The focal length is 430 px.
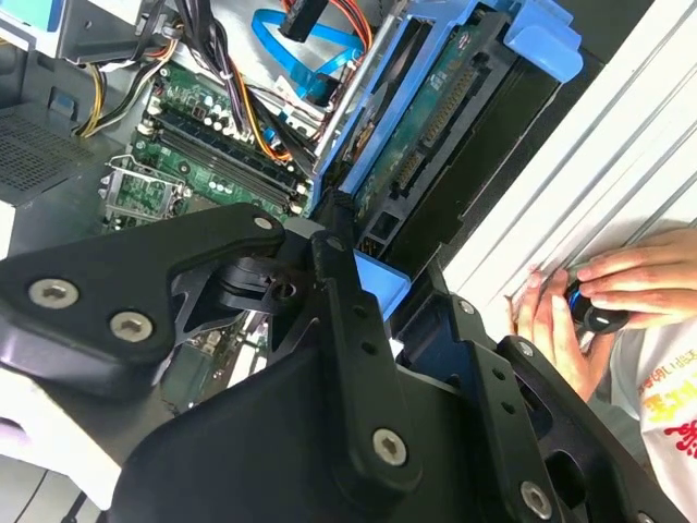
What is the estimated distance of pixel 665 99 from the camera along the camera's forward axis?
381 millimetres

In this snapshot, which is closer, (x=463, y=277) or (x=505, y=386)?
(x=505, y=386)

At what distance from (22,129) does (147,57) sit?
0.385 ft

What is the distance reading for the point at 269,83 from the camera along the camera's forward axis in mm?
387

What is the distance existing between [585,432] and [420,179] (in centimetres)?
7.8

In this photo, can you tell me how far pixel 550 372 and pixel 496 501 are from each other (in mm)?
56

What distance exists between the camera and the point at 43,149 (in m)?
0.342

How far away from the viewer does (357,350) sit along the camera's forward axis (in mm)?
79

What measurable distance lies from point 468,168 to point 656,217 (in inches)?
16.48

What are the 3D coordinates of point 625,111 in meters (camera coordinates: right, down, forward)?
(0.253, -0.134, 0.387)

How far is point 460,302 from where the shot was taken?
0.125 m

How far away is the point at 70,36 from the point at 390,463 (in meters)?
0.282

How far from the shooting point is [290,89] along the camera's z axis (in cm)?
32.9

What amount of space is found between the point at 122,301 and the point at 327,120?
29.1 centimetres

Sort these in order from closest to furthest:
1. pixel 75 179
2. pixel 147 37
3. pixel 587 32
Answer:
pixel 587 32
pixel 147 37
pixel 75 179

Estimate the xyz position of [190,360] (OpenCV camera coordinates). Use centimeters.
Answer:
(-16.4, 10.5, 45.2)

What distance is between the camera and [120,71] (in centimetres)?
37.6

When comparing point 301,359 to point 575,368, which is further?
point 575,368

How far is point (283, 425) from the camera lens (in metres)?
0.066

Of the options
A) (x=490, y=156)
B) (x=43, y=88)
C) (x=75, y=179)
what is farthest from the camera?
(x=43, y=88)

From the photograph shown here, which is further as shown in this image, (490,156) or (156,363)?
(490,156)

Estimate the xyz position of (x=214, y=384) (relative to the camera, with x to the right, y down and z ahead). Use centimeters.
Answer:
(-13.5, 12.7, 44.0)

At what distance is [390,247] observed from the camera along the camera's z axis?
140 mm
